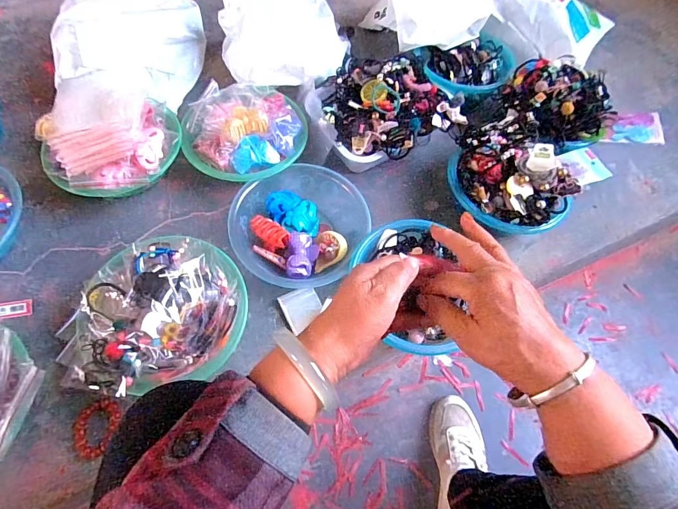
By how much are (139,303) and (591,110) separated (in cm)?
88.4

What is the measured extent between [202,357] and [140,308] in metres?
0.11

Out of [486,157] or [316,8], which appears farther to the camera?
[316,8]

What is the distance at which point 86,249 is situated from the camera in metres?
0.64

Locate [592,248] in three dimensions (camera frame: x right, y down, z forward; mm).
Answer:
(499, -12, 758)

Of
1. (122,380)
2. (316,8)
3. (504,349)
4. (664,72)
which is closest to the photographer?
(504,349)

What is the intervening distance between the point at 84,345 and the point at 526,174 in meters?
0.75

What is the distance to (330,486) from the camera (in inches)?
26.96

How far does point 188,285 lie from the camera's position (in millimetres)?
525

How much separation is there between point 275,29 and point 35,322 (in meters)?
0.75

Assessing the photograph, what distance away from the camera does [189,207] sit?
70.1cm

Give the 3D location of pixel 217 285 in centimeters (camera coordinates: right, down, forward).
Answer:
(-18.6, 4.8, 55.5)

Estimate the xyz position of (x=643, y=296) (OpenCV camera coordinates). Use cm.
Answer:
(74.4, 10.2, 94.7)

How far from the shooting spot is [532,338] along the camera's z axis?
257 mm

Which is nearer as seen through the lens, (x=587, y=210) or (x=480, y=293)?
(x=480, y=293)

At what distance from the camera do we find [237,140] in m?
0.66

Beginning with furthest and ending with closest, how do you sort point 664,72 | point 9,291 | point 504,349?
point 664,72 > point 9,291 > point 504,349

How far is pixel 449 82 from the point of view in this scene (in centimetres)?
81.7

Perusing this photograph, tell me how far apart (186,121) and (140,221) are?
213mm

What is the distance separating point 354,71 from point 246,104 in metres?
0.22

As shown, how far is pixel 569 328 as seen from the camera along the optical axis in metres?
0.88

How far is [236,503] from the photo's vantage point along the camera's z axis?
0.23 meters
